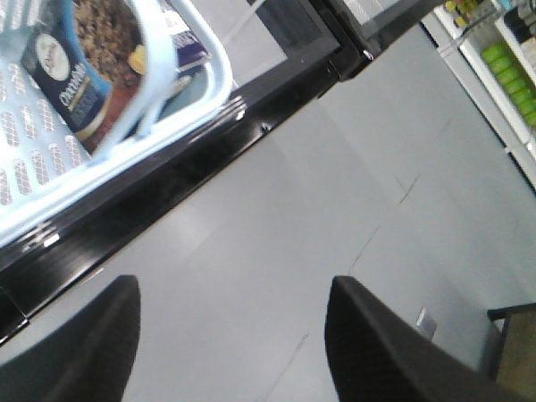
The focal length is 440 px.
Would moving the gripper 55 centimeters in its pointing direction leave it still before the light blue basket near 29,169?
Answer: No
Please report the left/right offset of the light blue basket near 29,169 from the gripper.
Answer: Left by 0.195 meters
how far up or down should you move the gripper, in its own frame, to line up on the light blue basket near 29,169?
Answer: Down by 0.060 meters
